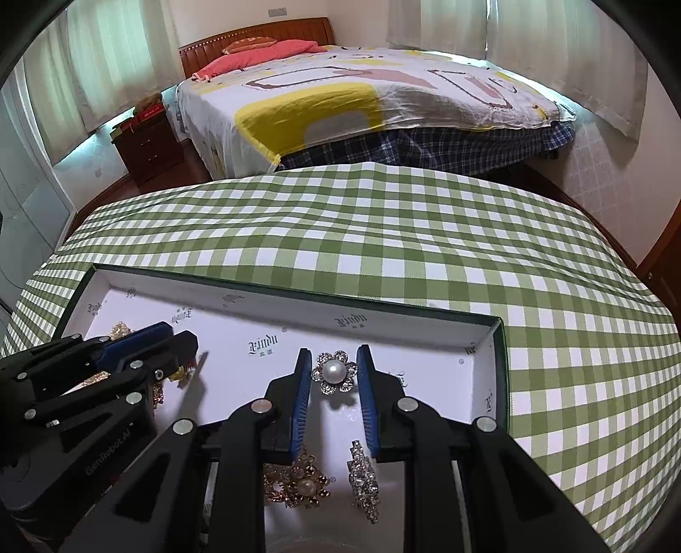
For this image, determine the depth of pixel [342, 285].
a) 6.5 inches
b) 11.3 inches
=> a)
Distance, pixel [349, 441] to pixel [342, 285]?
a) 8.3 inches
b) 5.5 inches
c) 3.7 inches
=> c)
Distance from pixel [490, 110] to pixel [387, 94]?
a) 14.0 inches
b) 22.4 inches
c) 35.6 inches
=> a)
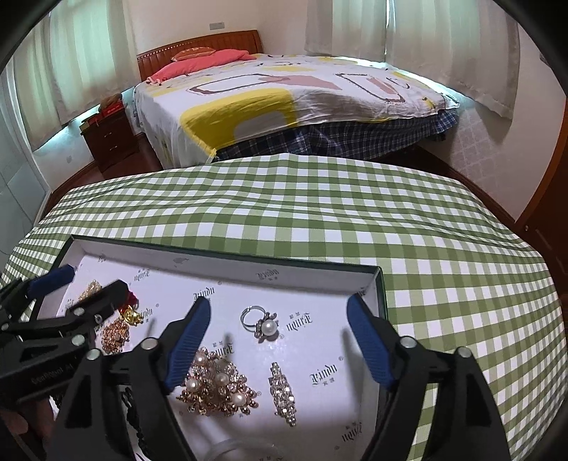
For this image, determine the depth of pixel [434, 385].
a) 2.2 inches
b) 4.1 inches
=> b)
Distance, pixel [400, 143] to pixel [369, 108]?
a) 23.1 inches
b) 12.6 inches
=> b)
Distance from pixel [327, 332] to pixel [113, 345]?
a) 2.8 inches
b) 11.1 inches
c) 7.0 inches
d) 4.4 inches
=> c)
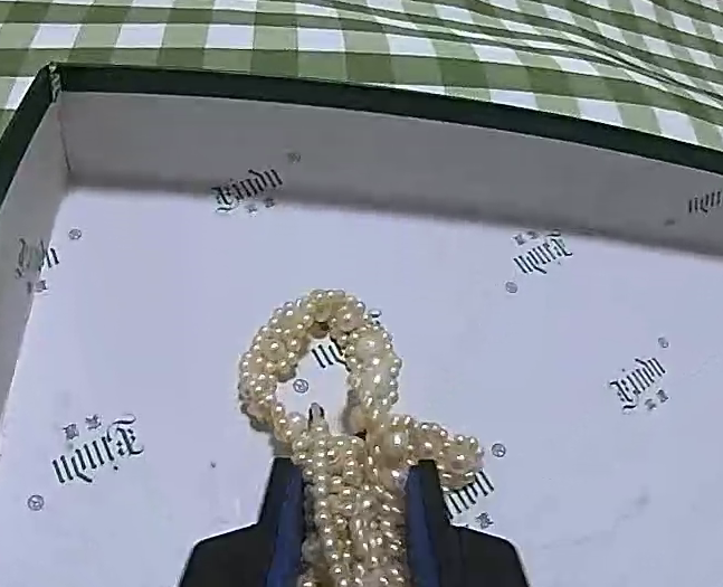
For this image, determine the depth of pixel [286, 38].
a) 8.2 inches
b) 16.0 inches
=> a)
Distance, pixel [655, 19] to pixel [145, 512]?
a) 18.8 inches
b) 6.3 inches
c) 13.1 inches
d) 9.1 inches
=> c)
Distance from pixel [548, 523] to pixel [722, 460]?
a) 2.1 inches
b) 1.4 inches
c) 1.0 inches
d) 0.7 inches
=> a)
